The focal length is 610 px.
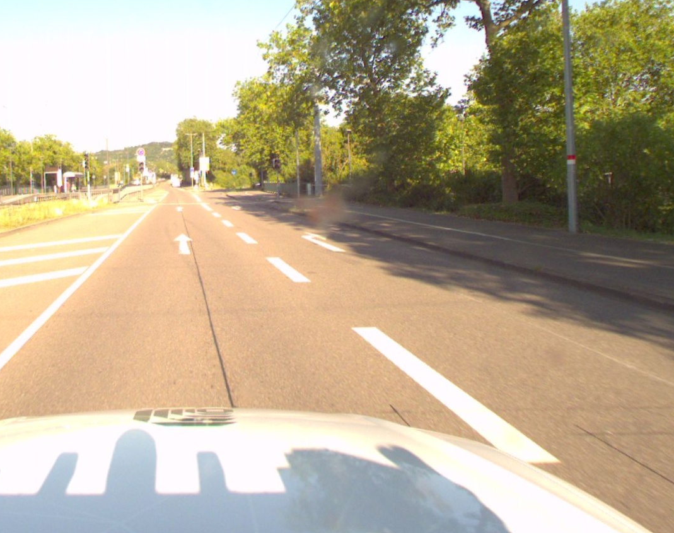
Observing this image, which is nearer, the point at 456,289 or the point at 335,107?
the point at 456,289

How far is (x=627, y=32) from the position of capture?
50.2 metres

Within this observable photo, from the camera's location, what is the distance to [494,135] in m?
20.0

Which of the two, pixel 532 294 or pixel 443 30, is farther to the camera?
pixel 443 30

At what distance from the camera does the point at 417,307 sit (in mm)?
7776

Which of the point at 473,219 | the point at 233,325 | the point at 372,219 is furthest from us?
the point at 372,219

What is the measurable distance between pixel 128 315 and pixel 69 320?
27.2 inches

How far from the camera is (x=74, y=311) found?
6719 millimetres

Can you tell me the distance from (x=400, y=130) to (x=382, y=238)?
12445 mm

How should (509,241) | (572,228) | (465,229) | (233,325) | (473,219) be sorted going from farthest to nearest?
1. (473,219)
2. (465,229)
3. (572,228)
4. (509,241)
5. (233,325)

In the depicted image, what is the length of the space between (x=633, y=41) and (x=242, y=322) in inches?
1982

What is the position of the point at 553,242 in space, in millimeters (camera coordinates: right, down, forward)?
(4015, -558, 13585)

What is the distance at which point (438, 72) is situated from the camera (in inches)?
1148

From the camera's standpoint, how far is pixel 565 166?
55.3 ft

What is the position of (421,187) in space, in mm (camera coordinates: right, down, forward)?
(3166, -3232, 26531)

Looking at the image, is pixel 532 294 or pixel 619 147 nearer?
pixel 532 294

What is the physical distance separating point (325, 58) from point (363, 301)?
21033 millimetres

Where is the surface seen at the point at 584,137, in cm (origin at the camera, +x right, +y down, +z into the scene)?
(555, -310, 1616)

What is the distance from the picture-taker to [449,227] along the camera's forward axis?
17.2m

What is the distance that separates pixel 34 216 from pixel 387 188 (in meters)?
16.5

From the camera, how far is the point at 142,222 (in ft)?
68.7

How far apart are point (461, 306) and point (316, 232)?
1033 centimetres

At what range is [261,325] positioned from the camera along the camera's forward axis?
660 centimetres
